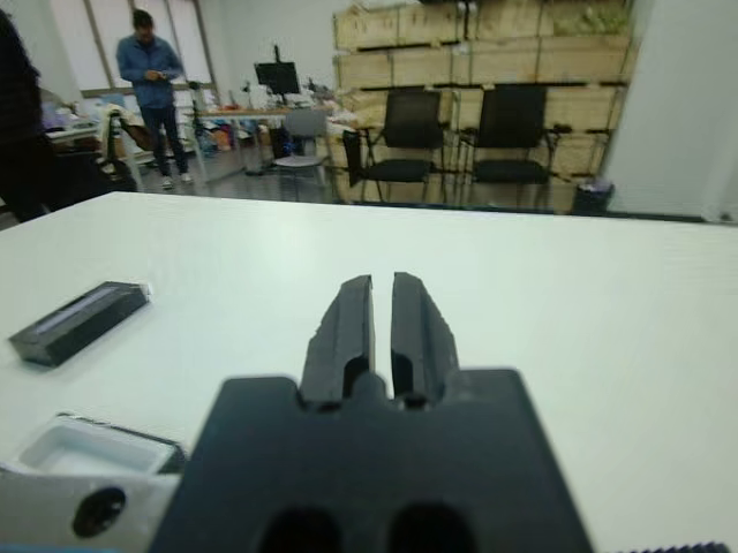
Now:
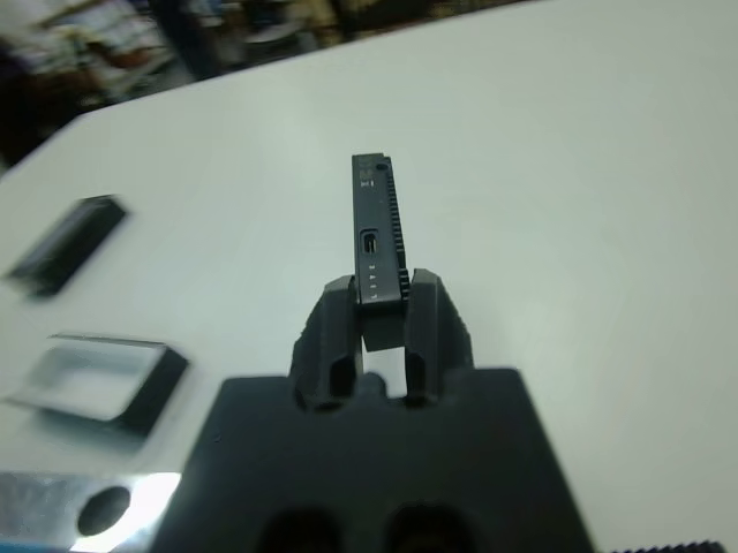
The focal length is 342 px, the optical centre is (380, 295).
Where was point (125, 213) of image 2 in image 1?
[147, 303]
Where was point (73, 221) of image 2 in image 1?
[95, 301]
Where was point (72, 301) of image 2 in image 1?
[72, 377]
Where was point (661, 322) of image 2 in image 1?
[583, 494]
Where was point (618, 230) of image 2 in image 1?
[556, 412]
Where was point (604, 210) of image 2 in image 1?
[547, 393]
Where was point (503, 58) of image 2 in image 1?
[480, 251]
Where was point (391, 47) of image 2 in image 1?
[396, 217]
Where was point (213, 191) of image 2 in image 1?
[232, 302]
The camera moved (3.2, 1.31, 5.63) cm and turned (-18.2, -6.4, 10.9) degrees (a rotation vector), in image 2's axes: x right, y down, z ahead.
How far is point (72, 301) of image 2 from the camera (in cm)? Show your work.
Same point in image 1: (72, 377)
Lens distortion: small
Corrected for the turn = (72, 377) rotated by (18.2, 6.4, -10.9) degrees = (155, 311)
Disparity in x = 155 - 72 = 83 px
Pixels from centre = 155 - 380 = -225 px
Depth = (focal length * move right - pixels from centre * move ahead) / disparity = (342 * 3.2 - (-225) * 5.63) / 83 = (1094.4 - (-1266.75)) / 83 = 2361.15 / 83 = 28.4 cm
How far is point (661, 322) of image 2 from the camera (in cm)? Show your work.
Same point in image 1: (583, 494)
Lens distortion: small
Corrected for the turn = (583, 494) rotated by (18.2, 6.4, -10.9) degrees = (636, 335)
Disparity in x = 636 - 661 = -25 px
Pixels from centre = 636 - 380 = 256 px
Depth = (focal length * move right - pixels from centre * move ahead) / disparity = (342 * 3.2 - 256 * 5.63) / (-25) = (1094.4 - 1441.28) / (-25) = -346.88 / (-25) = 13.9 cm
